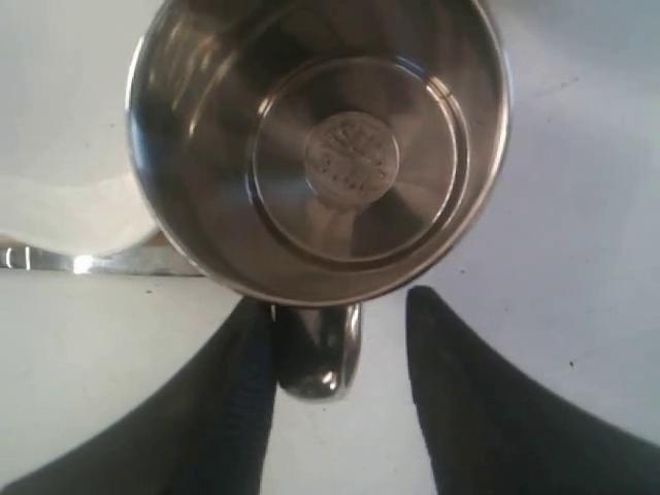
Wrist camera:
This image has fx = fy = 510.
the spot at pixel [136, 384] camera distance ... 193 millimeters
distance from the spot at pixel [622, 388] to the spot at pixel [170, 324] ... 159 millimeters
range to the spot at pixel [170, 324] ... 193 millimeters
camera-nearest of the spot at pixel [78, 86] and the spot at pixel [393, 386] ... the spot at pixel [393, 386]
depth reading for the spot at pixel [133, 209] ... 197 millimeters
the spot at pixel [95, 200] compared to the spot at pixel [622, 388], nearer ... the spot at pixel [622, 388]
